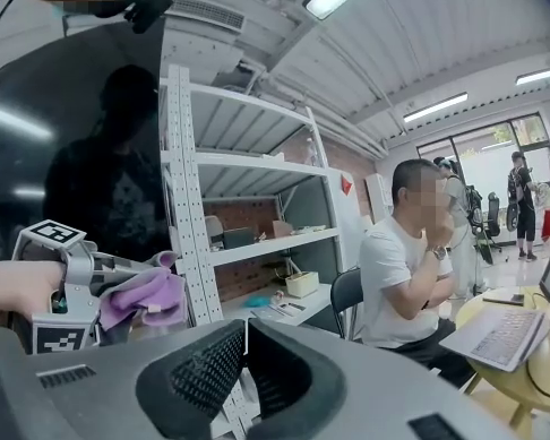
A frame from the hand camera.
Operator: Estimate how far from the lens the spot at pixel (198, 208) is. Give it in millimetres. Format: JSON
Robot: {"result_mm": 623}
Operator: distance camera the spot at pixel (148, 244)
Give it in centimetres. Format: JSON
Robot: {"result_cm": 23.6}
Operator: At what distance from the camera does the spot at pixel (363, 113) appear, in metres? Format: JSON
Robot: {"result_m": 2.816}
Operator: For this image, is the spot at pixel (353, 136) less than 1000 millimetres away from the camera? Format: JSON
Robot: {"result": false}
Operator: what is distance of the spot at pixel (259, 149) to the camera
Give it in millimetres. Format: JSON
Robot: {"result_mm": 1638}
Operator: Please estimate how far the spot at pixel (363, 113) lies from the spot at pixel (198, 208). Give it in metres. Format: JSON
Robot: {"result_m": 3.523}
